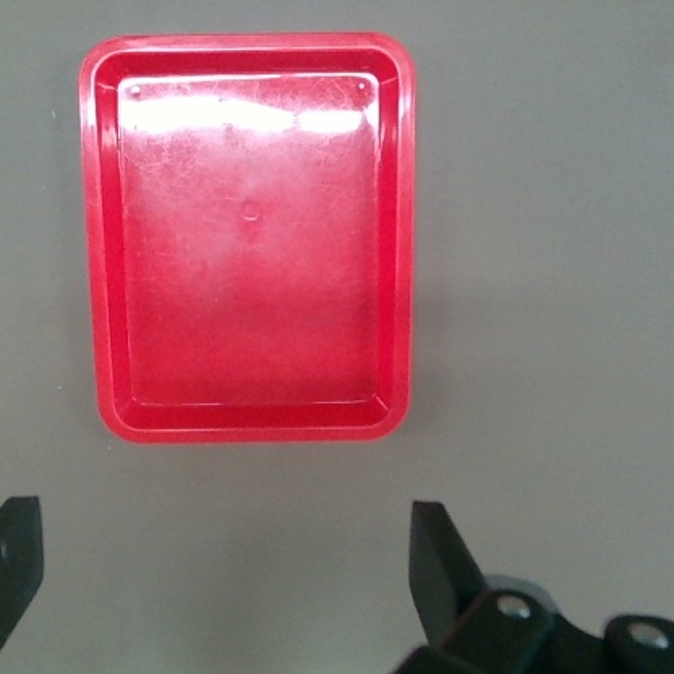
- how far is the tray at <250, 156> off the gripper line vertically in the hand cam
- It's 12.7 cm up.
- In the direction the fingers point, how far is the tray at <250, 156> ahead of the jaws?
- Approximately 38.5 cm.
